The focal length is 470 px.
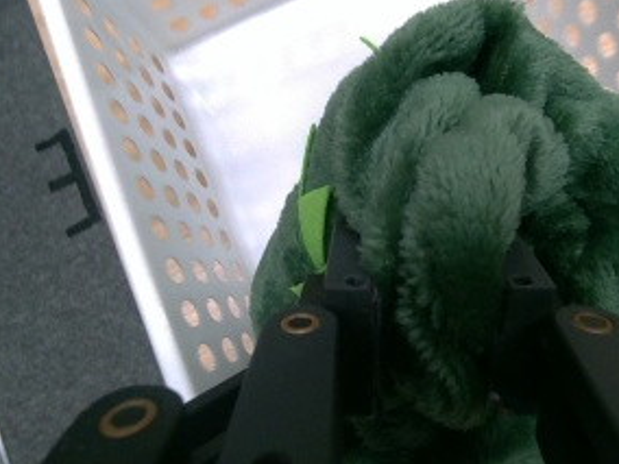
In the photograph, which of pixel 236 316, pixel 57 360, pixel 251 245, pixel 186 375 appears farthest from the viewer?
pixel 57 360

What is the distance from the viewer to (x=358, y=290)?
7.5 cm

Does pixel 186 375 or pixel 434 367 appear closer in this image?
pixel 434 367

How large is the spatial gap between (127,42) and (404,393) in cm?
17.7

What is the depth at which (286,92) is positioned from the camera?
216mm

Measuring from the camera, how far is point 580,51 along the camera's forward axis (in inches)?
6.45

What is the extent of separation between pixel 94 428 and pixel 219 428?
0.059ft

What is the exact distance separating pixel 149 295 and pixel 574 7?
17.1 cm

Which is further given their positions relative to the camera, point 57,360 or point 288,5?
point 57,360

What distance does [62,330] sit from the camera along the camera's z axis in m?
0.90

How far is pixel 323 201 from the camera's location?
9.7cm

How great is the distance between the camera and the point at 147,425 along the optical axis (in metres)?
0.06

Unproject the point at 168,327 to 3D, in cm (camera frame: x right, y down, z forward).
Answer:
(-3.8, 2.6, 13.6)

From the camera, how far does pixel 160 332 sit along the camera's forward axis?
0.14 m

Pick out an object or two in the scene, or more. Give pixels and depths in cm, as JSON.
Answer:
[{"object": "small bright green tag", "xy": [312, 223], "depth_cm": 9.9}]

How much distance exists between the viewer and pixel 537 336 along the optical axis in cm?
7.2

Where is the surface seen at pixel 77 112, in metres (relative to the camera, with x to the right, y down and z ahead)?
(-0.069, -0.036, 0.150)
